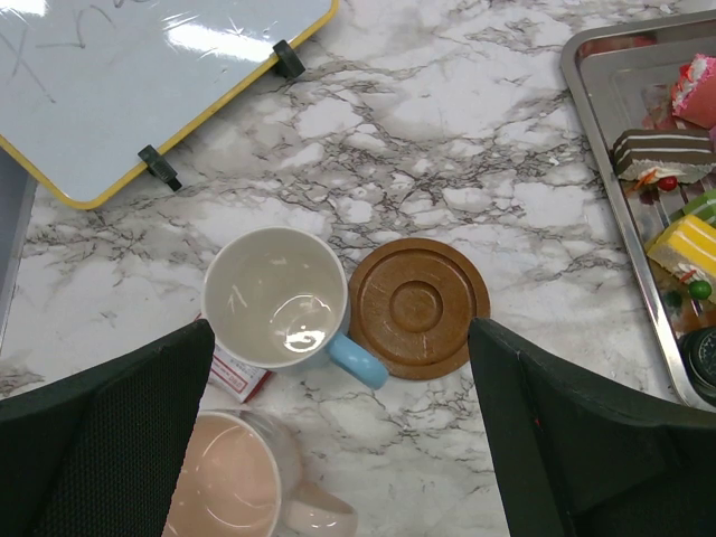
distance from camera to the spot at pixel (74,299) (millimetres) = 357
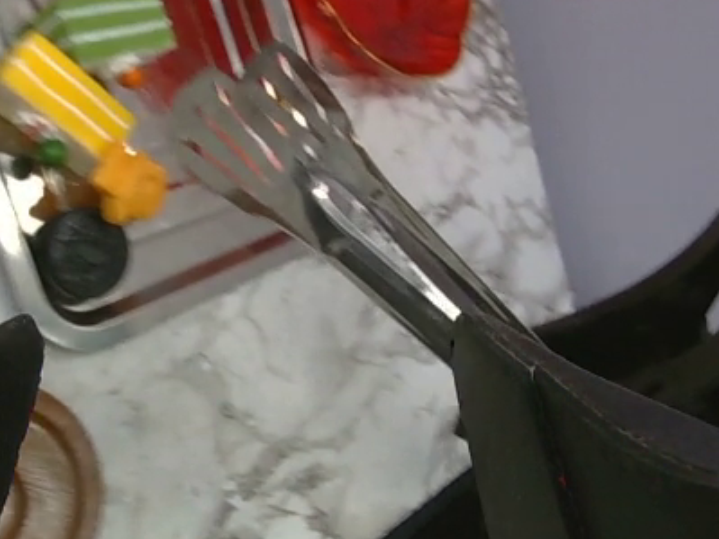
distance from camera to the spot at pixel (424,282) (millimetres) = 280
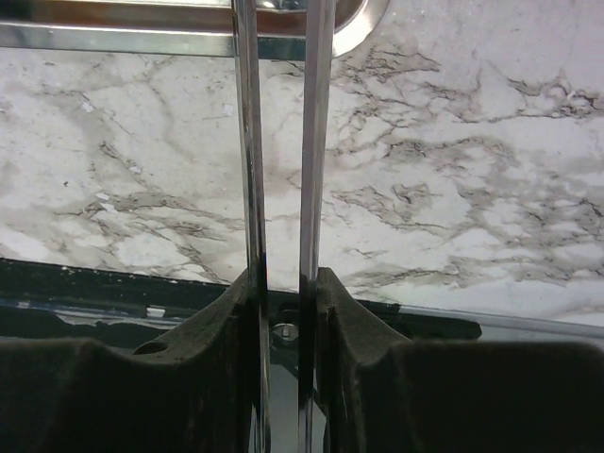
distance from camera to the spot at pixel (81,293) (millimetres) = 339
